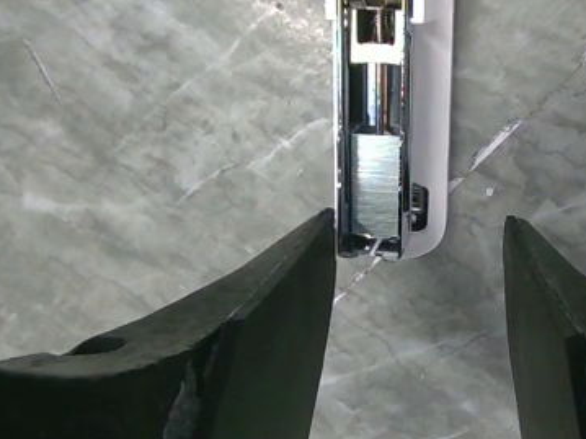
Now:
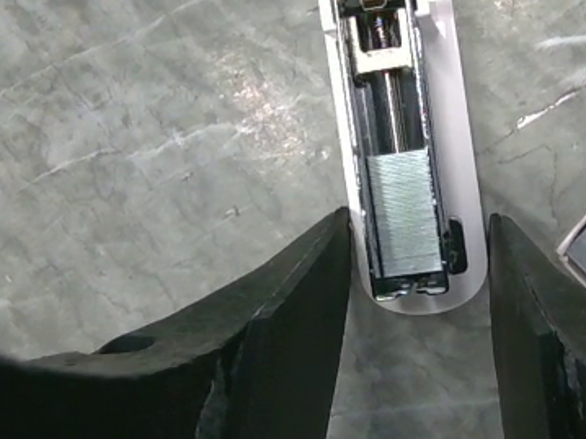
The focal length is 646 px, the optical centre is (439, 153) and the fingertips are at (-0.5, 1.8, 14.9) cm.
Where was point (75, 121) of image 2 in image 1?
[193, 148]
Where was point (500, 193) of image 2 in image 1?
[580, 122]
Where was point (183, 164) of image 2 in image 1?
[295, 162]
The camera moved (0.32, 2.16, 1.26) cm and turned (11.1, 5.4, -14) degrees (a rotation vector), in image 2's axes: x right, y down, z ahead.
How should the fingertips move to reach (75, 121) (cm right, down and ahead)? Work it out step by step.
In image 1: (193, 148)
Lens distortion: small
Corrected for the turn = (193, 148) rotated by (-11.1, -5.4, 14) degrees = (112, 205)
Parallax in y = 205 - 121 = 84 px
Pixels from centre = 205 - 153 = 52 px
Depth = (focal length * move down - pixels from centre * move ahead) / parallax = (646 * 2.16 - 52 * 1.26) / 84 = (1395.36 - 65.52) / 84 = 1329.84 / 84 = 15.8 cm
Right of the camera = (x - centre x) * depth / focal length = (75 - 439) * 15.8 / 646 = -8.9 cm
Down from the camera = (y - centre y) * depth / focal length = (121 - 153) * 15.8 / 646 = -0.8 cm
Offset = (right, down, depth) - fingertips = (-8.9, -0.8, 15.8) - (-0.5, 1.8, 14.9) = (-8.4, -2.6, 0.9) cm
Is that point where the fingertips would close? no
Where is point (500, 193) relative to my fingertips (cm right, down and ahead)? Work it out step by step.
In image 1: (580, 122)
Lens distortion: small
Corrected for the turn = (580, 122) rotated by (-11.1, -5.4, 14) degrees = (507, 274)
Parallax in y = 274 - 193 = 81 px
Pixels from centre = 274 - 153 = 121 px
Depth = (focal length * move down - pixels from centre * move ahead) / parallax = (646 * 2.16 - 121 * 1.26) / 81 = (1395.36 - 152.46) / 81 = 1242.9 / 81 = 15.3 cm
Right of the camera = (x - centre x) * depth / focal length = (500 - 439) * 15.3 / 646 = 1.4 cm
Down from the camera = (y - centre y) * depth / focal length = (193 - 153) * 15.3 / 646 = 0.9 cm
Offset = (right, down, depth) - fingertips = (1.4, 0.9, 15.3) - (-0.5, 1.8, 14.9) = (1.9, -0.9, 0.4) cm
Is that point where the fingertips would close? maybe
